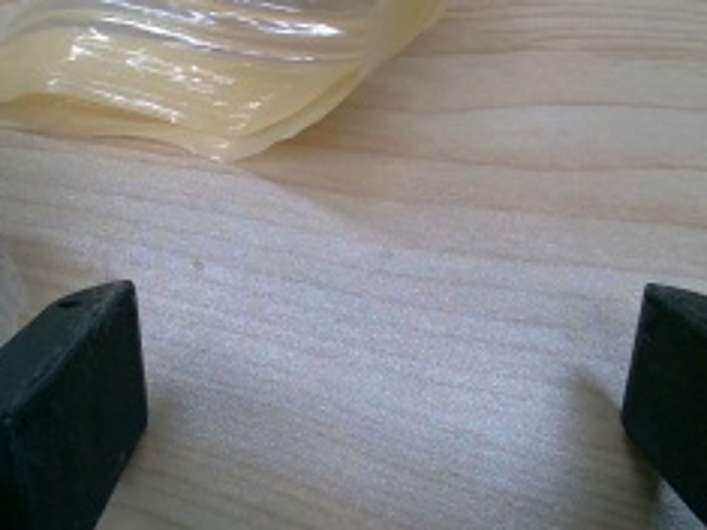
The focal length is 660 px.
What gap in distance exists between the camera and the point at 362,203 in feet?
0.404

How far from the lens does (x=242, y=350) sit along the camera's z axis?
0.352ft

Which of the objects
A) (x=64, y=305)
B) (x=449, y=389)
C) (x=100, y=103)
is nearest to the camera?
(x=64, y=305)

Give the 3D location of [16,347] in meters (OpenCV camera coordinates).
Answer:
(-0.036, 0.009, 0.069)

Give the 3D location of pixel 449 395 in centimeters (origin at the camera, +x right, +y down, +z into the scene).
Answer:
(1.5, 2.1, 10.5)

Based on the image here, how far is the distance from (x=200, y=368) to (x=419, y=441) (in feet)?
0.122

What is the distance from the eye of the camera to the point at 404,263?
117mm

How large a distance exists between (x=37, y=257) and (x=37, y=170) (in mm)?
20

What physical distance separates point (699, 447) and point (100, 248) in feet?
0.320

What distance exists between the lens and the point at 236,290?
0.113 m

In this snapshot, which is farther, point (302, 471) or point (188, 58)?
point (188, 58)

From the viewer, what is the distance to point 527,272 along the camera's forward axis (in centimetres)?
11.7

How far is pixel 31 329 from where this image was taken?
73 millimetres

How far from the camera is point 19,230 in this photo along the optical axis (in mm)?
117

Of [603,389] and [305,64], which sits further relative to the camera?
[305,64]

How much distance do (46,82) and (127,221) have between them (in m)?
0.034

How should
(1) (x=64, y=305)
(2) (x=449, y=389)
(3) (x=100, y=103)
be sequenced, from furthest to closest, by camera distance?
(3) (x=100, y=103), (2) (x=449, y=389), (1) (x=64, y=305)

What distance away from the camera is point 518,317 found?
112 mm

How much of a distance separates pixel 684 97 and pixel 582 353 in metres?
0.066

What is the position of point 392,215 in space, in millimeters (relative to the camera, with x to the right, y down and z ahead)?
(7, -9, 122)

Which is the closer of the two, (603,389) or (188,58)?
(603,389)

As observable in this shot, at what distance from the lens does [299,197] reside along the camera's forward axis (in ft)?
0.405

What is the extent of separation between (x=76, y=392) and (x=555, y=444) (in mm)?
71
